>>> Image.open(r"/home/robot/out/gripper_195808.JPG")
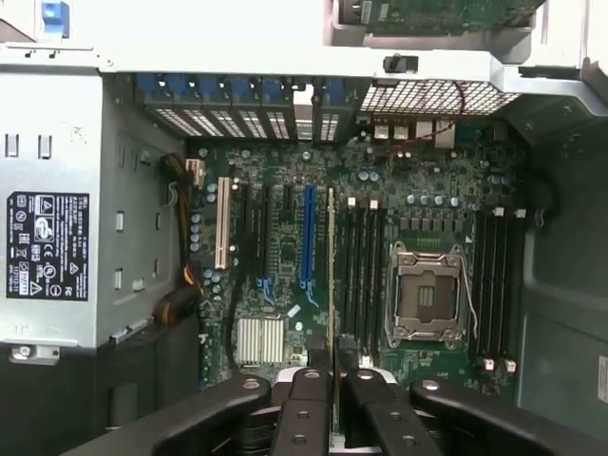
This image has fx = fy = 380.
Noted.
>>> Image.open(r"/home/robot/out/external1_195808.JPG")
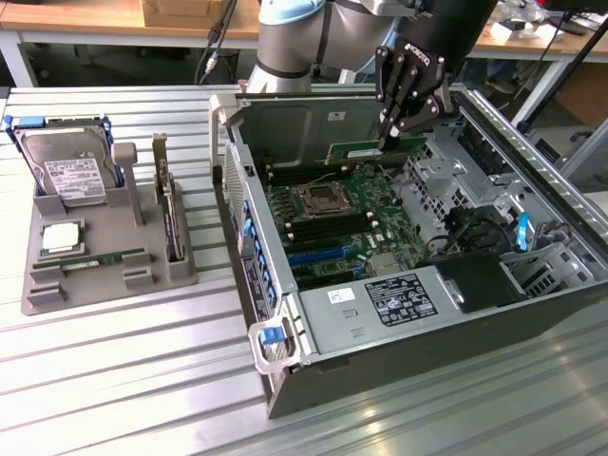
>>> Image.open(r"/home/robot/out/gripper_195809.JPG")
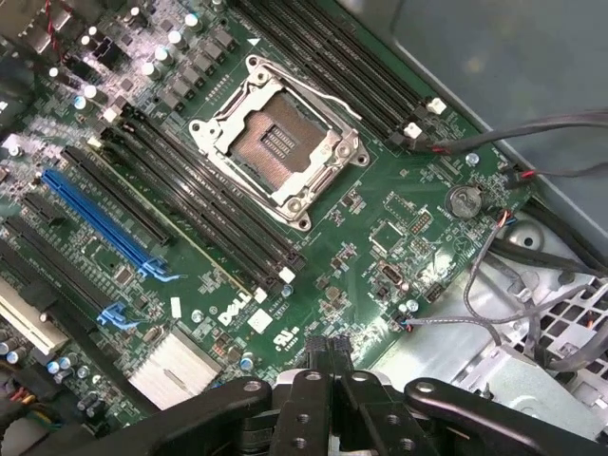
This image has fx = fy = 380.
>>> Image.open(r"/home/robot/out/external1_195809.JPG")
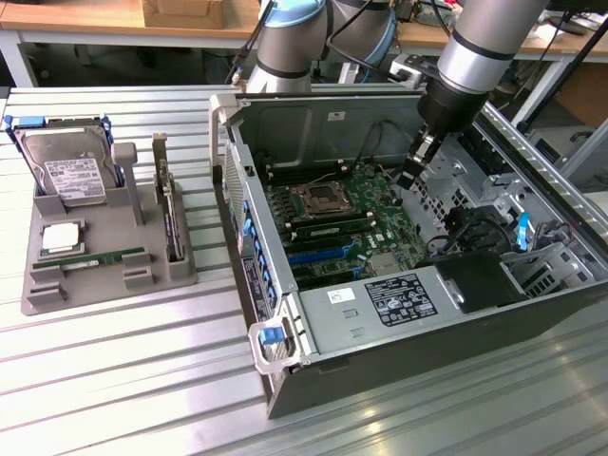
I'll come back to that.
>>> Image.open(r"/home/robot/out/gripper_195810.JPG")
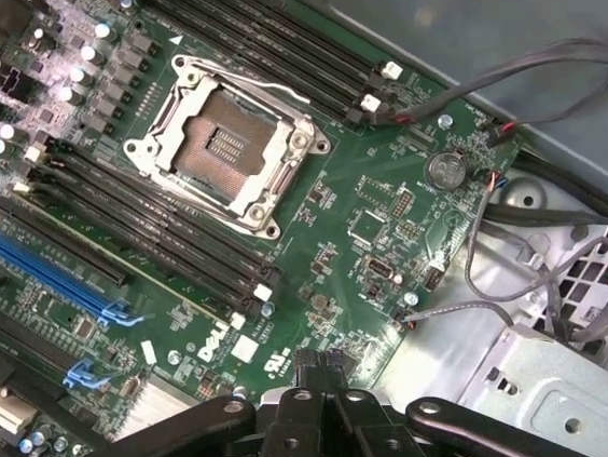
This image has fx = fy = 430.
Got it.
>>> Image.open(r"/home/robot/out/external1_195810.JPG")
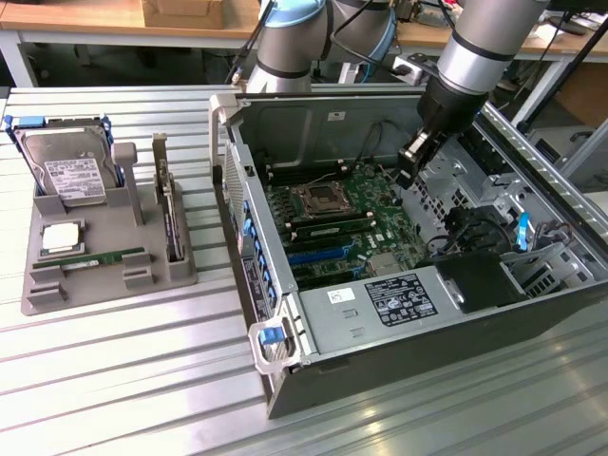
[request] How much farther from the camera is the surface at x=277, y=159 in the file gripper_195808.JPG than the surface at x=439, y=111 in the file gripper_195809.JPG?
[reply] 143 millimetres
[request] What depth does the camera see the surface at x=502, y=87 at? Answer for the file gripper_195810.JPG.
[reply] 214 millimetres
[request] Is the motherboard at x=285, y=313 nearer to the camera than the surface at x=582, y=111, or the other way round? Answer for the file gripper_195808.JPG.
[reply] the surface at x=582, y=111
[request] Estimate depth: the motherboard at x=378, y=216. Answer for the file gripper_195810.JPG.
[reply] 244 millimetres
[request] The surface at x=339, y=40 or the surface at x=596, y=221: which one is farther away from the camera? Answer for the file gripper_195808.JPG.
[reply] the surface at x=339, y=40
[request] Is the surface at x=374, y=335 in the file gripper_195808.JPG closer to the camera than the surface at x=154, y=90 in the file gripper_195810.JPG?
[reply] no
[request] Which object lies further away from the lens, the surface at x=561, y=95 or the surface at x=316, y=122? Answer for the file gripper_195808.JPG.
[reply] the surface at x=316, y=122
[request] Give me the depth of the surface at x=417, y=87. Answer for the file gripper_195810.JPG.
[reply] 242 millimetres
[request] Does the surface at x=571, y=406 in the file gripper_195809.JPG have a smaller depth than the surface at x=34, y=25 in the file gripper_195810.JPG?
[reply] yes
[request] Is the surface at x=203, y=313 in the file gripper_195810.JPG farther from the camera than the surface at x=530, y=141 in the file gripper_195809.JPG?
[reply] yes
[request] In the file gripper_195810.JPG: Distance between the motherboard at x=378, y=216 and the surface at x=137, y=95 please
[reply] 155 millimetres
